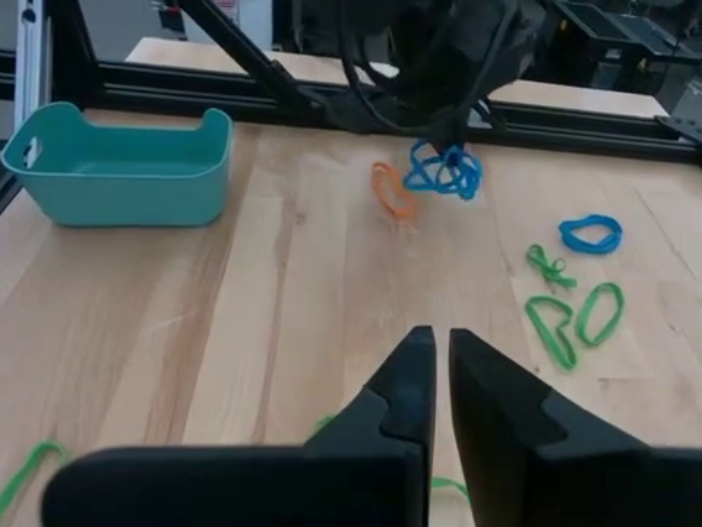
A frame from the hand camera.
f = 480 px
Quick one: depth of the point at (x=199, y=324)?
0.344 m, roughly.
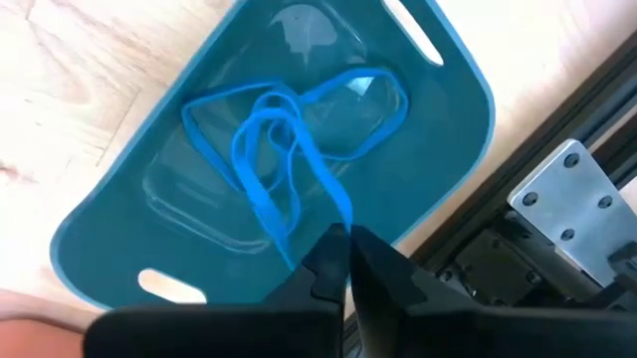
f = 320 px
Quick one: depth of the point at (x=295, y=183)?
0.175 m, roughly.
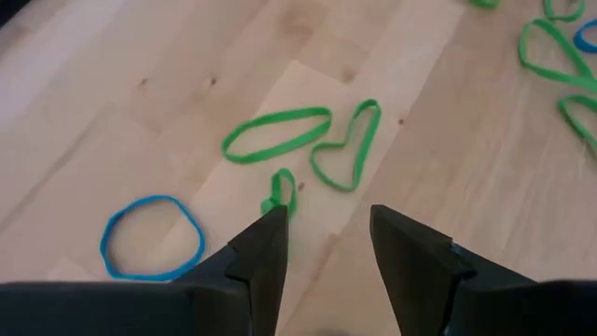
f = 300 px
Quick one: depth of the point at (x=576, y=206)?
0.197 m, roughly.
